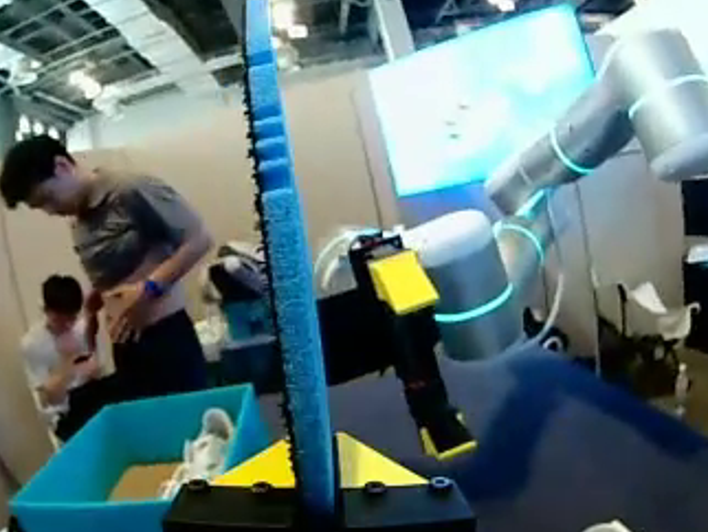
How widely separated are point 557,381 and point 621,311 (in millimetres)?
1404

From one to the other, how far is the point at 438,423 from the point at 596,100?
1.454 ft

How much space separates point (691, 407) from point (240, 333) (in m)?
2.172

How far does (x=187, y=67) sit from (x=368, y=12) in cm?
286.3

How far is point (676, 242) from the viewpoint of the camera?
2.278 m

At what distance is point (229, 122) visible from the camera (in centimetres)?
249.8

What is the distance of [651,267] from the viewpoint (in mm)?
2282

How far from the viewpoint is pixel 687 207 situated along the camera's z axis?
87.86 inches

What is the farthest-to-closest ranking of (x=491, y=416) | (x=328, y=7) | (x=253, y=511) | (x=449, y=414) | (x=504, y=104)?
(x=328, y=7) → (x=504, y=104) → (x=491, y=416) → (x=449, y=414) → (x=253, y=511)

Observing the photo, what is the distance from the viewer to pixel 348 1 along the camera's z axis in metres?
5.732

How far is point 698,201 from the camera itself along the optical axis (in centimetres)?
213.3

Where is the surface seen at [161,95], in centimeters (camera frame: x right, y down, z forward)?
(-293.1, -262.3, 637.7)

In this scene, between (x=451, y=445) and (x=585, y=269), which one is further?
(x=585, y=269)

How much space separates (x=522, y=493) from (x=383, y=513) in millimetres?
572

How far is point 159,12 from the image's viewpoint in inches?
186.24

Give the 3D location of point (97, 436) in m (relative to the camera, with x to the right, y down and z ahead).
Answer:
(-0.454, 0.310, 0.703)

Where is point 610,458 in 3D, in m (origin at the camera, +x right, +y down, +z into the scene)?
(0.365, 0.271, 0.546)

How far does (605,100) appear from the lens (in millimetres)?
480

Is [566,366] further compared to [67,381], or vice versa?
[67,381]

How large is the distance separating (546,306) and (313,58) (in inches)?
227.07

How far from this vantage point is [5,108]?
5.023 m

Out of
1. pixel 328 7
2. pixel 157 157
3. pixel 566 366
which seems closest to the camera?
pixel 566 366

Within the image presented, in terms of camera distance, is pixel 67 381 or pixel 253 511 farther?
pixel 67 381
